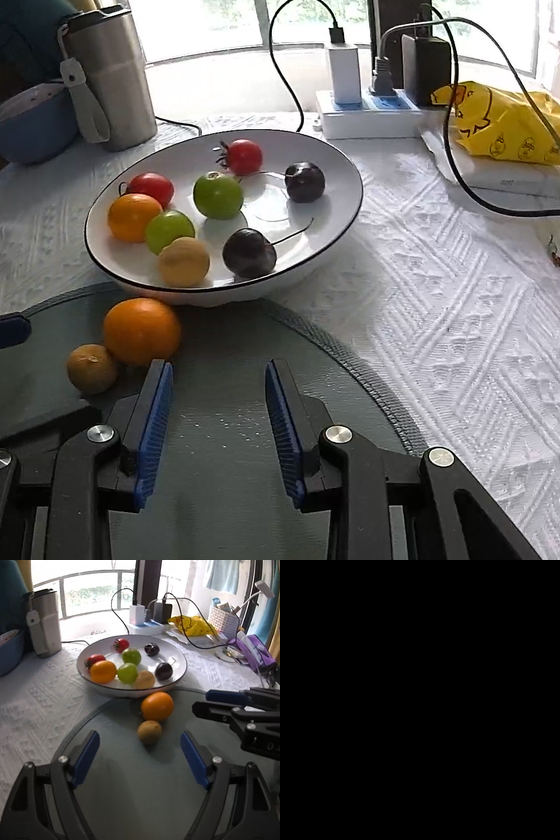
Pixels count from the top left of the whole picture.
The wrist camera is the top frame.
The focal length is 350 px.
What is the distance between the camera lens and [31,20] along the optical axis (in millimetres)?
238

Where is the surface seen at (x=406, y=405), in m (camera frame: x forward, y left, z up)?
(0.140, -0.057, -0.054)

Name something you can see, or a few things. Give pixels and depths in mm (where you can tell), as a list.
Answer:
- yellow bag [516, 126]
- blue bowl [31, 126]: 294 mm
- steel tumbler [109, 77]: 271 mm

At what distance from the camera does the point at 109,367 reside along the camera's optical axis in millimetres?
141

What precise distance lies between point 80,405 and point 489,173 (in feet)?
0.943

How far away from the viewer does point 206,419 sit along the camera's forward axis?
140 millimetres

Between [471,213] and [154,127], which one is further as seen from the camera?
[154,127]

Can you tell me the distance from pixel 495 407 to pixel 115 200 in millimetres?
244

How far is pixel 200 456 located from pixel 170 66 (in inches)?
78.01

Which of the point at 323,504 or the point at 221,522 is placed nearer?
the point at 323,504

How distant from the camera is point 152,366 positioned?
10.5 centimetres

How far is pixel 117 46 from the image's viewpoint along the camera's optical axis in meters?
0.255

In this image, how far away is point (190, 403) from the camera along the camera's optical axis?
0.475 ft

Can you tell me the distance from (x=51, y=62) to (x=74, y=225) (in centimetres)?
30.0

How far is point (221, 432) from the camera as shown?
13.5 cm

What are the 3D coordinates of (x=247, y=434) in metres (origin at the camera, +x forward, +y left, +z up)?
(0.134, 0.012, -0.064)

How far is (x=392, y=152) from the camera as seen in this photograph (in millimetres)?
277

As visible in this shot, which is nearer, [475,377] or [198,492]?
[198,492]
